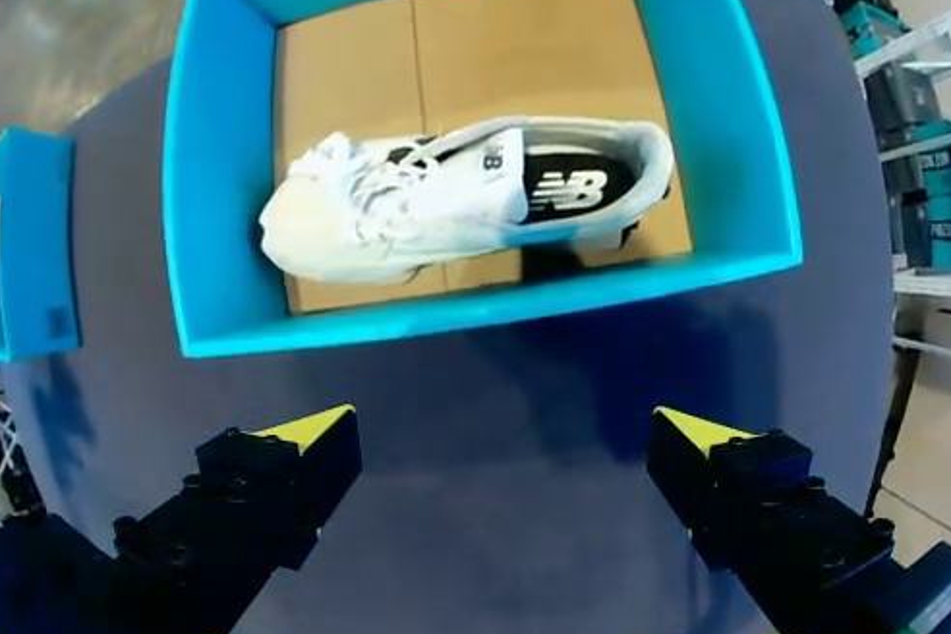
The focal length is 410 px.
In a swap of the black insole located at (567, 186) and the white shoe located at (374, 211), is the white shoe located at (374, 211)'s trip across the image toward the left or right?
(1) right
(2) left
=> 1
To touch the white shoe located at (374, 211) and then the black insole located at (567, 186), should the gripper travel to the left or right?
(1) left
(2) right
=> 2
